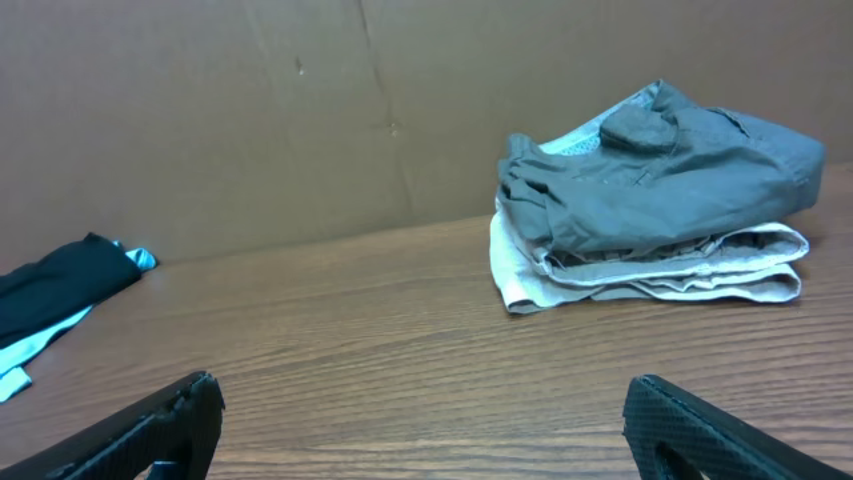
[INFO] remaining gripper advance to the grey cloth near (697,172): 32.5 centimetres
[INFO] sideways alignment to the grey cloth near (697,172): 25.8 centimetres right
